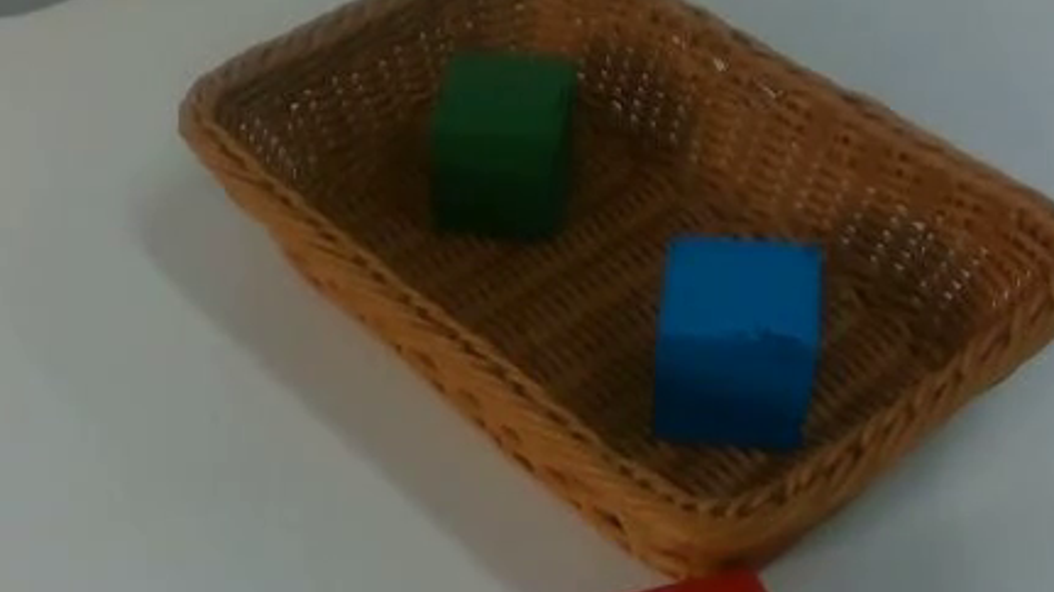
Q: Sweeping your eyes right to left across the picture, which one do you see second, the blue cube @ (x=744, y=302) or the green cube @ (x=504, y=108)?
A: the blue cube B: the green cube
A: B: the green cube
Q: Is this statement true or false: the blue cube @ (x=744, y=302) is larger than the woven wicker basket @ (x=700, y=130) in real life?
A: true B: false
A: B: false
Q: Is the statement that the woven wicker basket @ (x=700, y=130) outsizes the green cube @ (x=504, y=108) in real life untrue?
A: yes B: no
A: B: no
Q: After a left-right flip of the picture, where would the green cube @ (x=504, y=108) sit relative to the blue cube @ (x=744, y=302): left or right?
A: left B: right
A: B: right
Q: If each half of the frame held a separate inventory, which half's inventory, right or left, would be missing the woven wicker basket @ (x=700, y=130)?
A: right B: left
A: B: left
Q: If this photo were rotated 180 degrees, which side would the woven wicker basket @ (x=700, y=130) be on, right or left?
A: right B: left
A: B: left
